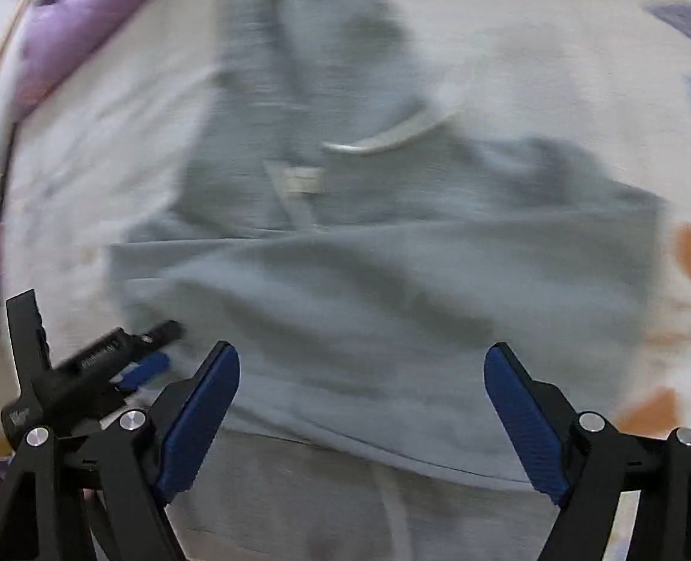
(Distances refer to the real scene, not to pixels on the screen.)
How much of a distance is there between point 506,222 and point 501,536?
23.6cm

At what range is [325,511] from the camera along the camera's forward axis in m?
0.277

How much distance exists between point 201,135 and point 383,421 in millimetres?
324

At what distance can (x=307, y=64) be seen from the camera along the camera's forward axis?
27.8 centimetres

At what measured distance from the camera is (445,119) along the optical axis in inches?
9.54

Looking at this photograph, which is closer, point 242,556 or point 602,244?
point 602,244

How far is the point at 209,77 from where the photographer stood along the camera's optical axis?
34.8 cm

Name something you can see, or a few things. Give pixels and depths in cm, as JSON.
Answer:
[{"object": "large grey-blue hooded sweatshirt", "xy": [372, 279], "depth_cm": 26.1}, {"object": "pale patterned sheet", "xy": [629, 58], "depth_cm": 18.2}]

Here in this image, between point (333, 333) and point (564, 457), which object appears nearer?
point (564, 457)

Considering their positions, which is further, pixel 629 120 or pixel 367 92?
pixel 367 92

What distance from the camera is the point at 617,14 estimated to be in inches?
7.11

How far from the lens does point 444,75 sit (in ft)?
0.808

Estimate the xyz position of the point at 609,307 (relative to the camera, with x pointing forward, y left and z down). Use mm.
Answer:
(191, -166, 21)

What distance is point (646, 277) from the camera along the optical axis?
182mm

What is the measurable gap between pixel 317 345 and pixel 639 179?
0.267m

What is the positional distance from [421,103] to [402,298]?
0.145 m

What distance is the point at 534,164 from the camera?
0.702ft

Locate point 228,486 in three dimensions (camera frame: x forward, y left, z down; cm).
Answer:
(32.1, 11.9, 21.1)
